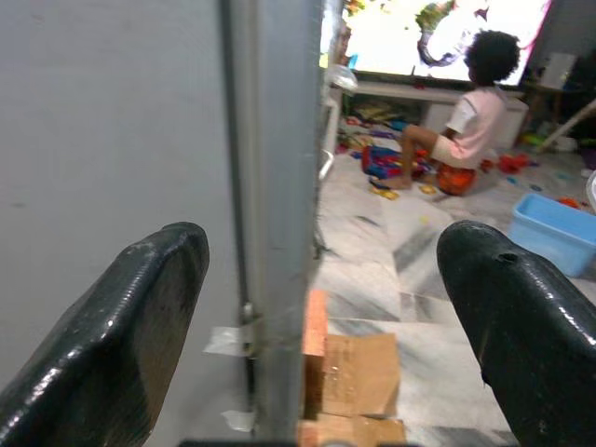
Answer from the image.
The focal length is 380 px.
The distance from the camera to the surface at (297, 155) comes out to 18.8 cm.
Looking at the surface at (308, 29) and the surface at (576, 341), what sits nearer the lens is the surface at (576, 341).
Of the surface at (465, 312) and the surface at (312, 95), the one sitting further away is the surface at (312, 95).
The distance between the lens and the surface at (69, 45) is 15.5 cm.
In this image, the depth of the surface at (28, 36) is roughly 15.5 cm.
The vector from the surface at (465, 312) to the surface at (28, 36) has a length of 19.1 cm.
